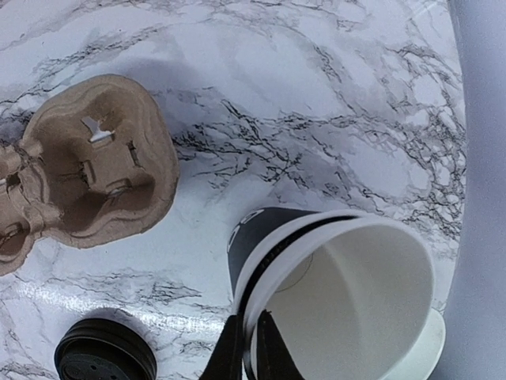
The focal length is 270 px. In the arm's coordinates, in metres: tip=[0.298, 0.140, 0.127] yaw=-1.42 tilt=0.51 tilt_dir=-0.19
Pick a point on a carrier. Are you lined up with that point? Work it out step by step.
Carrier: at (88, 166)
Going straight down, the gripper lands at: (249, 326)
Offset right in the image ~ -0.104 m
Offset up in the image ~ 0.072 m
Image right, in the arm's axes = (cos(yaw), sin(yaw)) = (cos(-1.42), sin(-1.42)) = (0.150, -0.989)
Image up, in the arm's axes = (-sin(yaw), cos(yaw)) = (0.989, 0.150)
Move = offset right * image right + offset up * image up = -0.104 * (0.150, -0.989) + 0.072 * (0.989, 0.150) = (0.056, 0.114) m
Target = tip + move = (0.298, 0.140) + (0.056, 0.114) = (0.354, 0.254) m
Distance to move = sqrt(0.056**2 + 0.114**2) = 0.127 m
Lined up (within 0.02 m)? 0.127 >= 0.02, so no
